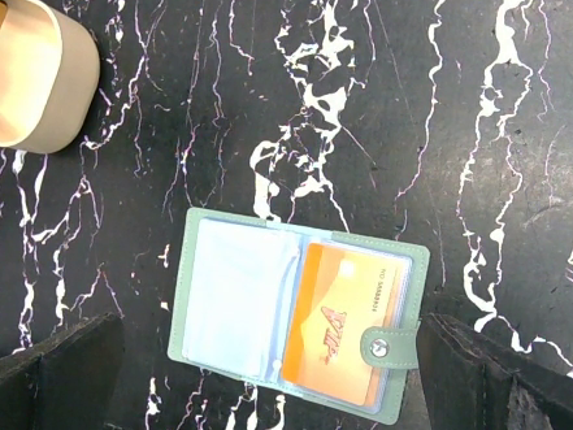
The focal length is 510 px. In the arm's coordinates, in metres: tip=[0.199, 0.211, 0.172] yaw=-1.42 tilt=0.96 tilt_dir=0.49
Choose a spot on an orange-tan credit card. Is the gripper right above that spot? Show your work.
Orange-tan credit card: pixel (346, 286)
Spot straight below the gripper: (390, 296)
Gap right in the image ~ -0.026 m
Gap up in the image ~ 0.005 m
Image right, in the arm's axes = (cos(yaw), sin(yaw)) = (cos(-1.42), sin(-1.42)) = (0.150, -0.989)
Image up, in the arm's axes = (-sin(yaw), cos(yaw)) = (0.989, 0.150)
Move = gap right * image right + gap up * image up = -0.026 * (0.150, -0.989) + 0.005 * (0.989, 0.150) = (0.001, 0.026) m
New position = tip + move = (0.199, 0.211) + (0.001, 0.026) = (0.200, 0.237) m
Distance to move = sqrt(0.001**2 + 0.026**2) = 0.026 m
Lined up (within 0.02 m)? 0.026 >= 0.02, so no
